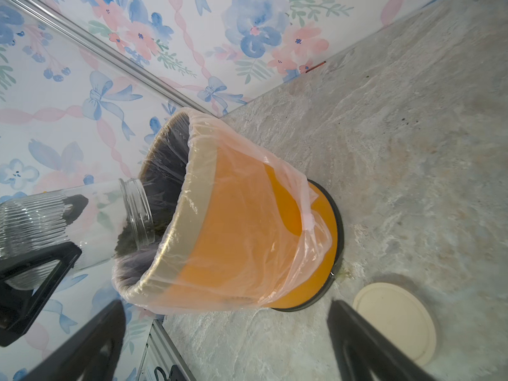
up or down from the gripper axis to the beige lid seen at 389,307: down
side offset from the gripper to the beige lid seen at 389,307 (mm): right: 189
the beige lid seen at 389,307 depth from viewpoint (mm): 256
